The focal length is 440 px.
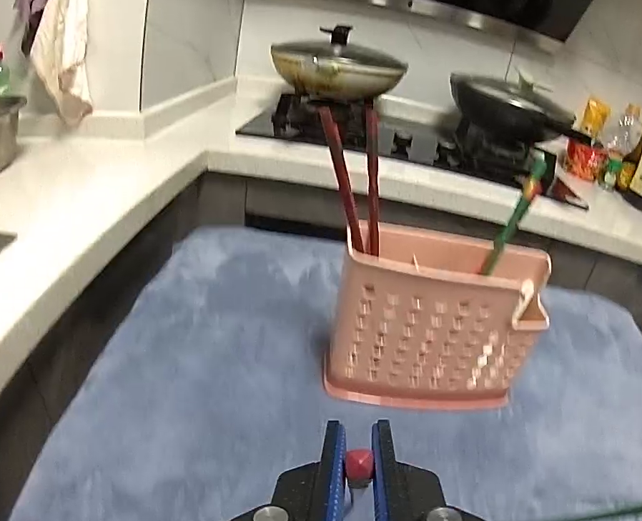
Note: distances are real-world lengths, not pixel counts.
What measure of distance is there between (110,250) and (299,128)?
0.54 metres

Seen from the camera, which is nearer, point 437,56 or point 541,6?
point 541,6

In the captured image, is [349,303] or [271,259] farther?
[271,259]

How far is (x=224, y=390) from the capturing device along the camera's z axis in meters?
0.38

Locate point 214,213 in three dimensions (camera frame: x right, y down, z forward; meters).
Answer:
(-0.207, -0.095, 0.841)

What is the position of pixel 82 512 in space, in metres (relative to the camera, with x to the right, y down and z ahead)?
(-0.185, 0.179, 0.254)

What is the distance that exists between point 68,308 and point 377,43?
109.7 cm

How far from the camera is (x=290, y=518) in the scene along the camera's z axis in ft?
0.24

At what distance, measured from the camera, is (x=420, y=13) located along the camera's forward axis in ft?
3.63

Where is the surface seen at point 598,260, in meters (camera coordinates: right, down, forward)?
(0.572, -0.016, 0.783)

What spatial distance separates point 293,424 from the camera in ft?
1.17

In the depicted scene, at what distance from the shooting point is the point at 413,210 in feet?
2.58

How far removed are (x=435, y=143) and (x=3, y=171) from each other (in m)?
0.92

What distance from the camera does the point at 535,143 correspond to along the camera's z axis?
94.0 centimetres

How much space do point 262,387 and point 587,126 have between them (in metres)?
1.27

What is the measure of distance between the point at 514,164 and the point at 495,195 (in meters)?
0.25

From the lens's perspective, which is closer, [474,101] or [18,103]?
[18,103]

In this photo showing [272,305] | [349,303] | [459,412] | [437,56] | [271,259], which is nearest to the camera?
[349,303]

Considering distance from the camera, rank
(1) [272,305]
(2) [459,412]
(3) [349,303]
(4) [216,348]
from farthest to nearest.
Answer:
(1) [272,305], (4) [216,348], (2) [459,412], (3) [349,303]

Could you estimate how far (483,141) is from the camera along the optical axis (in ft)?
3.25

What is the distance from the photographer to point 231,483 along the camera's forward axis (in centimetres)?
29.9

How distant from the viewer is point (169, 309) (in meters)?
0.46

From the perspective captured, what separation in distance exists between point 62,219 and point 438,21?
1.10 metres
